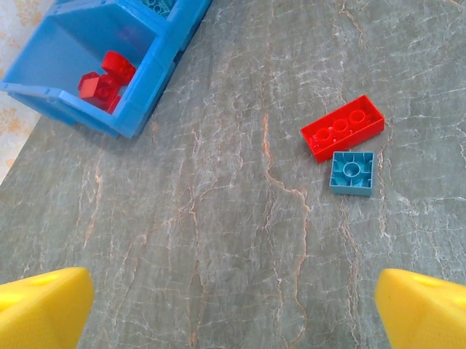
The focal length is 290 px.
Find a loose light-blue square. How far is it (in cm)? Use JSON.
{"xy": [352, 173], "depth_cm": 24.1}
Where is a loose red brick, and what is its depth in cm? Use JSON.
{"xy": [342, 127], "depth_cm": 25.8}
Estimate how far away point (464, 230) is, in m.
0.202
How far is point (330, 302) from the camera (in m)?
0.222
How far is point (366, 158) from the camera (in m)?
0.236
